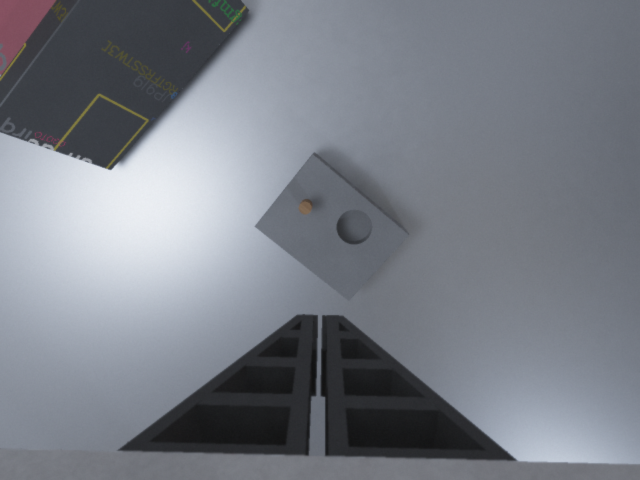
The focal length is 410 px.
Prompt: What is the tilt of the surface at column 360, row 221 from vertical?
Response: ~90°.

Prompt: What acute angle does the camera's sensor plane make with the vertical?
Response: ~75°.

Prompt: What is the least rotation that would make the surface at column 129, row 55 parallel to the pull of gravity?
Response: ~31°.

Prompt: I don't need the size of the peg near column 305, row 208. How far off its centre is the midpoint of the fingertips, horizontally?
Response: ~0.021 m.

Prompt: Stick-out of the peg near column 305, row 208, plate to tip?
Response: ~0.011 m.

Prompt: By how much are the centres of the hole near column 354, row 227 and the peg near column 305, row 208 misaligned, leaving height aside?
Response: ~0.032 m.

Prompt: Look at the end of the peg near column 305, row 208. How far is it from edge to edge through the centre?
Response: ~0.008 m.

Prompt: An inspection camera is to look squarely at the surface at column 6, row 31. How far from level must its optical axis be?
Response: ~90°.

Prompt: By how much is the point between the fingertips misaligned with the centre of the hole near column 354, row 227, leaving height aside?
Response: ~0.016 m.

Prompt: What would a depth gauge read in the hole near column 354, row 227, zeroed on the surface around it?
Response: ~0.009 m.

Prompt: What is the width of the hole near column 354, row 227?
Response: ~0.022 m.

